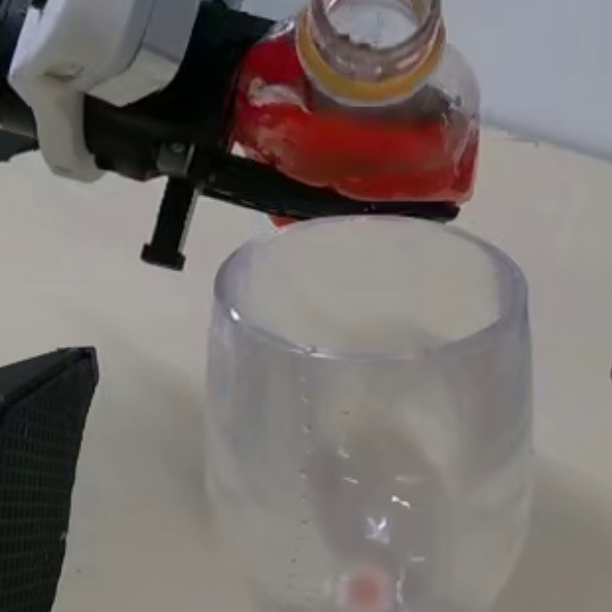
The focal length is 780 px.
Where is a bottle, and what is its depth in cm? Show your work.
Pixel: (354, 97)
Opposite edges: (241, 67), (471, 73)
Apparent size = √((471 − 241)² + (73 − 67)²) = 230 px
Physical size ≈ 5.9 cm
Depth = focal length × physical size / apparent size = 780 × 5.9 / 230 = 20.0 cm
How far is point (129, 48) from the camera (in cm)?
17.3
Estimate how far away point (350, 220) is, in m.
0.17
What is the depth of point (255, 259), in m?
0.17
